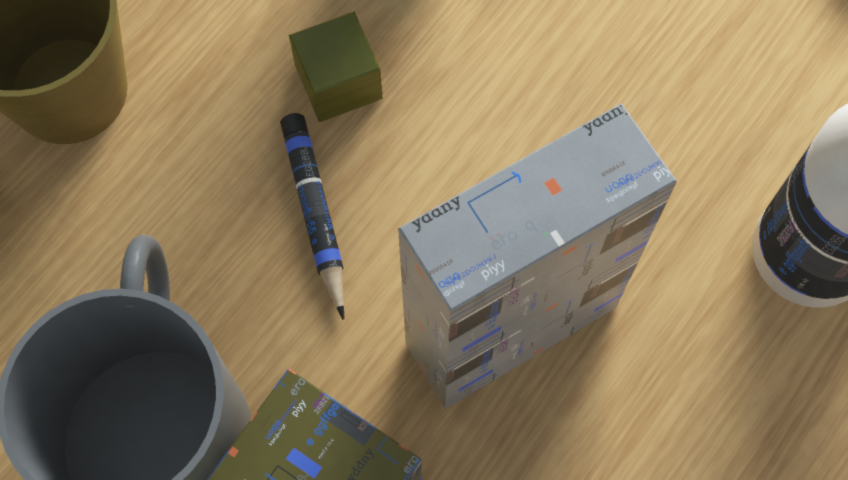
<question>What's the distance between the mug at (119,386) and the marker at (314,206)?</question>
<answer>about 12.7 centimetres</answer>
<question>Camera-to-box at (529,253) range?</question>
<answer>about 47.0 centimetres</answer>
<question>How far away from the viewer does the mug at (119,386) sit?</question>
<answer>about 62.1 centimetres</answer>
